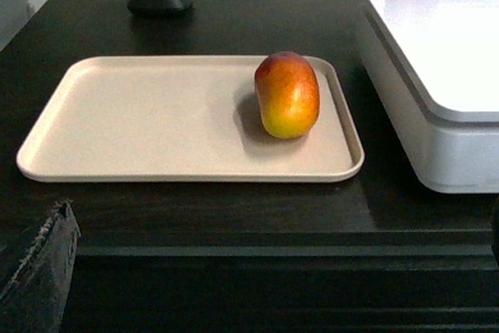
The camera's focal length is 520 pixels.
| side shift to align with the mango | right 3.9 centimeters |
